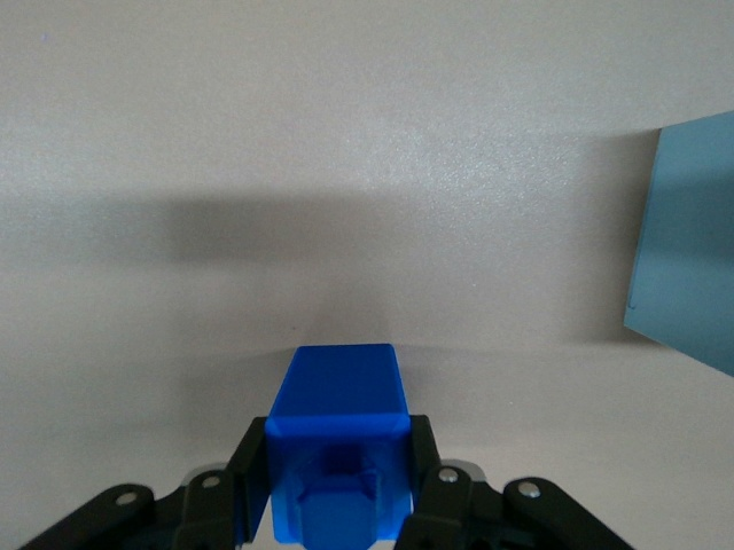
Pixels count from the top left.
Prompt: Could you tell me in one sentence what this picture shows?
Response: A black robot gripper with a bright blue piece at its center reaches over a pale surface, with a dull blue angular object off to the right.

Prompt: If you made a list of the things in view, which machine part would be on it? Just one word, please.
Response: Gripper

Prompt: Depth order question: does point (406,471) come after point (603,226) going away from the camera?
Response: no

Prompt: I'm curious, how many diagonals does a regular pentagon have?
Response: Five diagonals

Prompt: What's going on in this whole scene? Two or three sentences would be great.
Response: Black jointed arms come in from the bottom edge and meet at a bright blue piece in the middle. A muted blue, flat-sided object is partly cut off at the right edge. The rest is a plain, pale surface with soft shadows across it.

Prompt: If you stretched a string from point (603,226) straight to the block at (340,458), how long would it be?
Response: 15.3 centimetres

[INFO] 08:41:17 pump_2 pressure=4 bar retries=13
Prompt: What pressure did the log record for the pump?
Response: 4 bar

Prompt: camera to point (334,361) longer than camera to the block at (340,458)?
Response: yes

